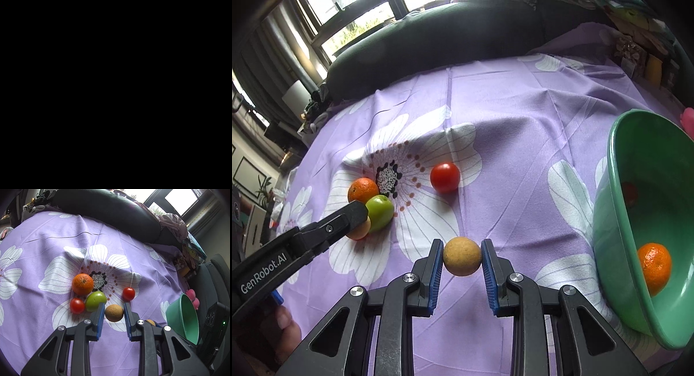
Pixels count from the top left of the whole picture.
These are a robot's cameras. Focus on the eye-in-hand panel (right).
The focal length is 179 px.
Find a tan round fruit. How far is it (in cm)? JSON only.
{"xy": [463, 256], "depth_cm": 10.5}
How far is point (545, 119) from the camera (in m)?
0.196
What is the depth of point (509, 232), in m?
0.148
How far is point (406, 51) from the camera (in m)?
0.363
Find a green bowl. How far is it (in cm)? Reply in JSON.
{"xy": [607, 219], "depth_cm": 8.8}
